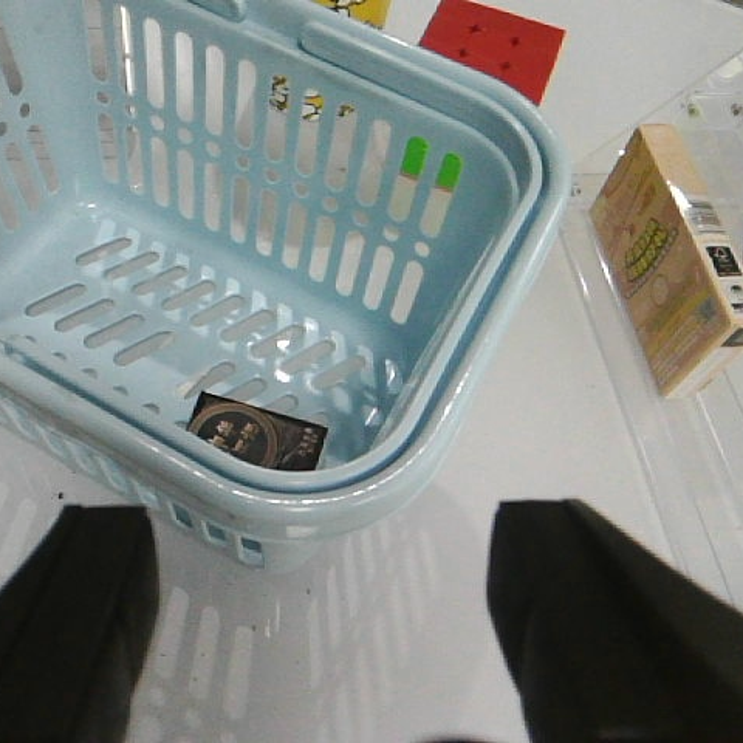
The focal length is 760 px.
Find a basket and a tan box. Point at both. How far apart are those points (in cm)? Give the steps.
Basket: pixel (106, 209), depth ≈ 51.2 cm
Tan box: pixel (694, 308), depth ≈ 43.6 cm
Difference in the image plane ≈ 36.1 cm
Depth difference = 51.2 − 43.6 = 7.6 cm
Distance = √(difference in the image plane² + depth difference²) = √(36.1² + 7.6²) = 36.9 cm
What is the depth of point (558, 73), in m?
0.65
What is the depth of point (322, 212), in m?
0.43
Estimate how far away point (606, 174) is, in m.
0.54
